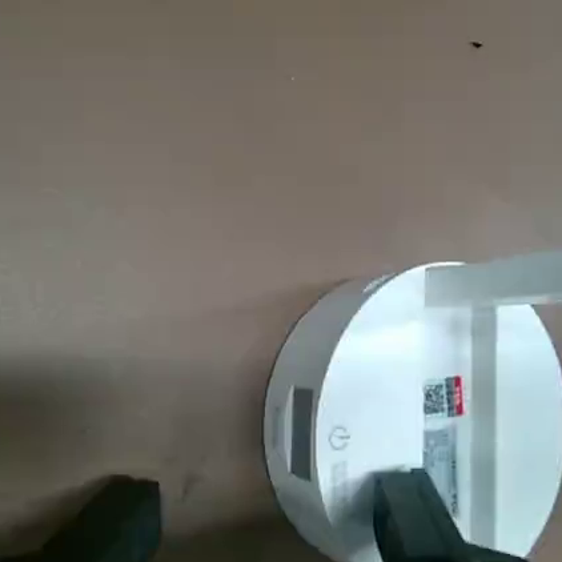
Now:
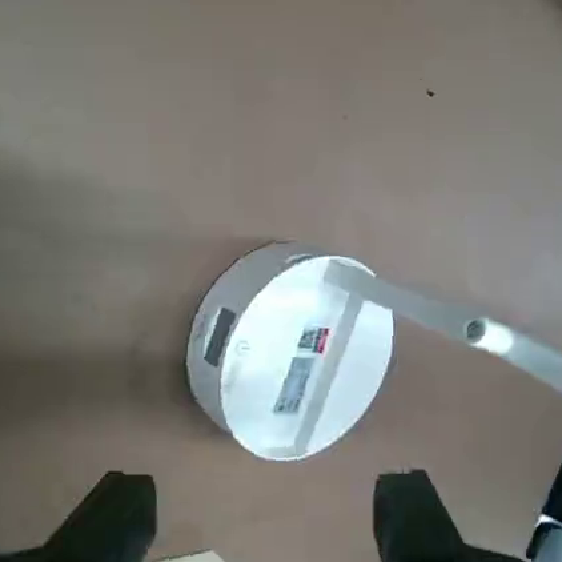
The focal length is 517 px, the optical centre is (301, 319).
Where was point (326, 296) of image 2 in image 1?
[440, 329]
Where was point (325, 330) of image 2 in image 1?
[456, 380]
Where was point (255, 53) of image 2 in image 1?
[233, 53]
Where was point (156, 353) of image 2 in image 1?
[225, 485]
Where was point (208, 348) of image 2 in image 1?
[292, 456]
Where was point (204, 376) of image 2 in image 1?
[300, 500]
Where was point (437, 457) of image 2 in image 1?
out of view
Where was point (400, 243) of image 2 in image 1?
[511, 238]
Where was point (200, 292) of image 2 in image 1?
[261, 379]
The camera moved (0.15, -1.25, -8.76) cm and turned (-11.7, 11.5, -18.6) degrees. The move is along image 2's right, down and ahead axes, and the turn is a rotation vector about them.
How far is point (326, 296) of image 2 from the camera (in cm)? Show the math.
Match in image 1: (440, 329)
Lens distortion: small
Without the rotation = (440, 329) rotated by (11.7, -11.5, 18.6) degrees = (342, 252)
Disparity in y = 252 - 296 = -44 px
Pixels from centre = 252 - 319 = -67 px
Depth = (focal length * move down - pixels from centre * move ahead) / disparity = (517 * (-1.25) - (-67) * (-8.76)) / (-44) = (-646.25 - 586.92) / (-44) = -1233.17 / (-44) = 28.0 cm
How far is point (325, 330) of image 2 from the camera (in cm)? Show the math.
Match in image 1: (456, 380)
Lens distortion: small
Without the rotation = (456, 380) rotated by (11.7, -11.5, 18.6) degrees = (339, 303)
Disparity in y = 303 - 330 = -27 px
Pixels from centre = 303 - 319 = -16 px
Depth = (focal length * move down - pixels from centre * move ahead) / disparity = (517 * (-1.25) - (-16) * (-8.76)) / (-27) = (-646.25 - 140.16) / (-27) = -786.41 / (-27) = 29.1 cm
